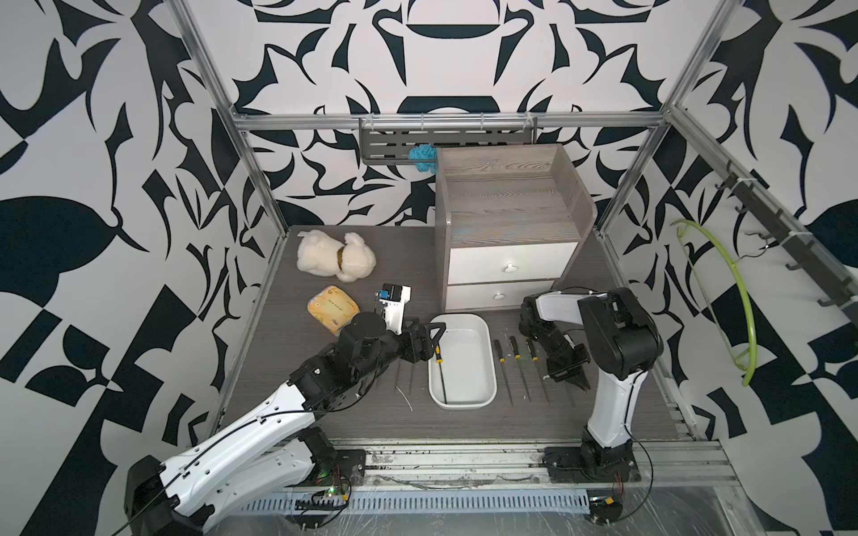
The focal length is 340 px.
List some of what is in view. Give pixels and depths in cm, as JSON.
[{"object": "teal cloth ball", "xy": [425, 157], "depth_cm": 92.1}, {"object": "grey hook rail", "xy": [789, 230], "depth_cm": 60.3}, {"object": "green hoop hanger", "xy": [683, 224], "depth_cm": 85.5}, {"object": "white plush dog toy", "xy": [319, 254], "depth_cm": 99.9}]
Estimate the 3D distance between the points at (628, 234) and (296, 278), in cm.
109.4
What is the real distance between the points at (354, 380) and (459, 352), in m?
0.441
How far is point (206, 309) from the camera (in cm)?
86.4
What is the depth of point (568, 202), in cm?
81.5
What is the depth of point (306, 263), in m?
1.007
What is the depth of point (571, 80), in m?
0.881
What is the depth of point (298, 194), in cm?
116.9
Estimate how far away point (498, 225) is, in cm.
80.4
